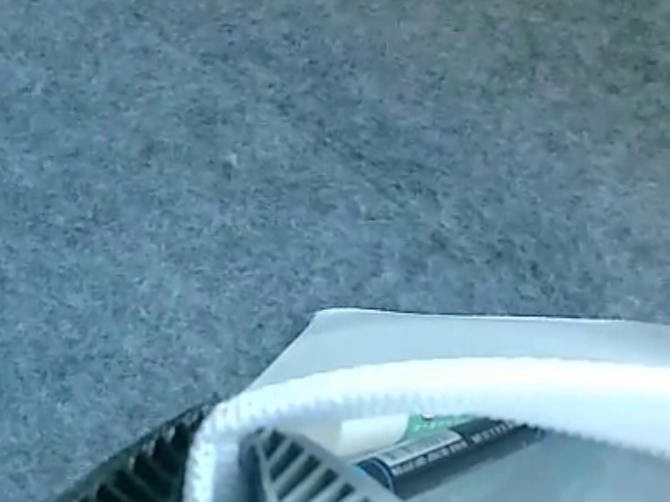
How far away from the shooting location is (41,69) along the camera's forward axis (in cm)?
33.3

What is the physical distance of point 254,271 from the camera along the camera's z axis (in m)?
0.309

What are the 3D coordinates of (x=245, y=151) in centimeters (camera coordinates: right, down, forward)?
(-3.7, -4.1, 32.5)

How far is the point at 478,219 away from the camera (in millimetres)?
319

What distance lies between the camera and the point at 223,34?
1.117ft

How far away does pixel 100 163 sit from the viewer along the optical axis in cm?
32.1

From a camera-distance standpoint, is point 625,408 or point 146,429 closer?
point 625,408

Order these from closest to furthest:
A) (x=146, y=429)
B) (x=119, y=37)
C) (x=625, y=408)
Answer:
(x=625, y=408) < (x=146, y=429) < (x=119, y=37)

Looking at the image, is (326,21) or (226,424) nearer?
(226,424)

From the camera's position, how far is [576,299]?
1.020 feet

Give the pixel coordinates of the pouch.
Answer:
(564, 396)

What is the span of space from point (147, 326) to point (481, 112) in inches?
6.28

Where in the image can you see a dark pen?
[432, 445]

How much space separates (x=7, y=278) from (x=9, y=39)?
108mm

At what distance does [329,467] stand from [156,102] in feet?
0.819

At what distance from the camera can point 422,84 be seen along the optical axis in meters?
0.337

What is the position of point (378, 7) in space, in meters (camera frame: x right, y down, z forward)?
(0.018, -0.102, 0.347)

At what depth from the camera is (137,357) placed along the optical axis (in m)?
0.295

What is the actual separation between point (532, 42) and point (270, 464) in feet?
0.903
